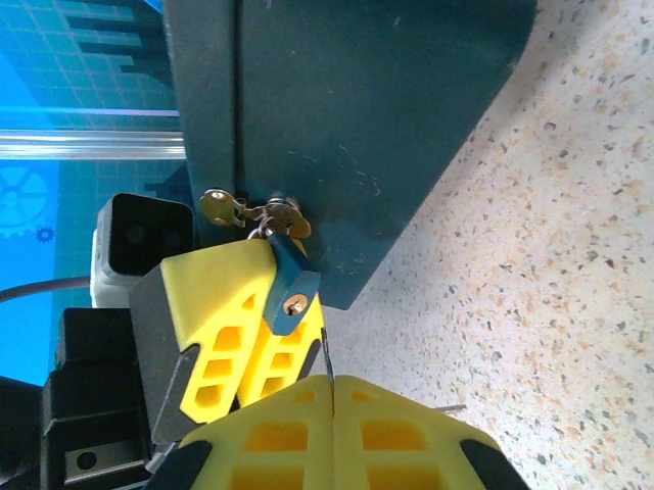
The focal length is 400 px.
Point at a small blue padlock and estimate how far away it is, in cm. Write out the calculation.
Pixel: (296, 283)
Opposite edges: (290, 334), (295, 243)
Size in the image = sqrt((295 - 290)^2 + (334 - 243)^2) = 91 px
Actual size: about 2.9 cm
Depth = focal length * actual size / size in the image = 400 * 2.9 / 91 = 12.7 cm
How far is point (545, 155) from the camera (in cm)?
12.7
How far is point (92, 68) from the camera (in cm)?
61.7
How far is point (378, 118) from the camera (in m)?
0.100
